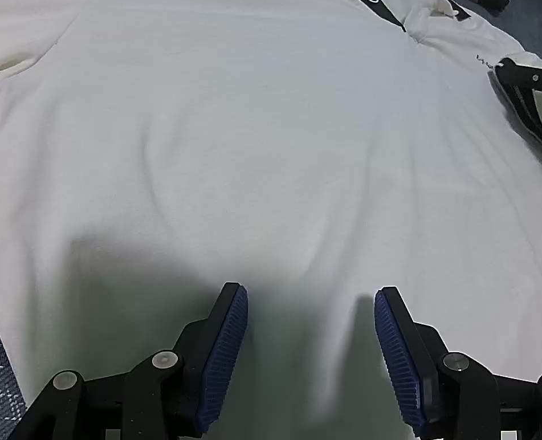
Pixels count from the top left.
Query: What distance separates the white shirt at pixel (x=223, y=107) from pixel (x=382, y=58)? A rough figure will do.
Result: about 5 inches
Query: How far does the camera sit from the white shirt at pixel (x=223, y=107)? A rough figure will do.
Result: about 6 inches
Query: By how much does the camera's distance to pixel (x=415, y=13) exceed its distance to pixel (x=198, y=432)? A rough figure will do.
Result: about 6 inches
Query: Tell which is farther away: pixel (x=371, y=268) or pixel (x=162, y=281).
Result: pixel (x=371, y=268)
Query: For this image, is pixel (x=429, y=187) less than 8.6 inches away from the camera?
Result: yep
